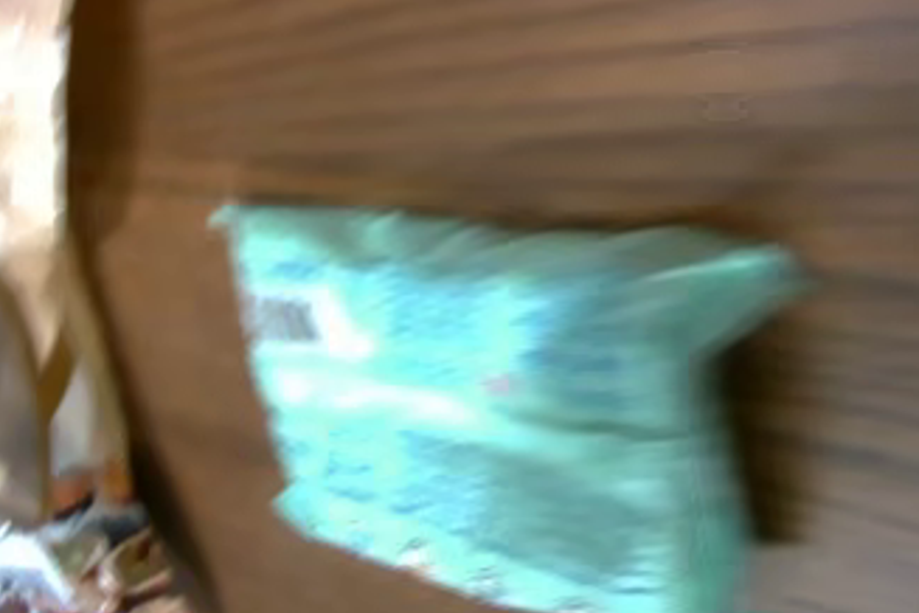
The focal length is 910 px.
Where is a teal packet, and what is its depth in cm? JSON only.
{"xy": [487, 355], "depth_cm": 15.3}
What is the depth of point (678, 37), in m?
0.146
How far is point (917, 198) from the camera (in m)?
0.135
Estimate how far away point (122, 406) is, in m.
0.271
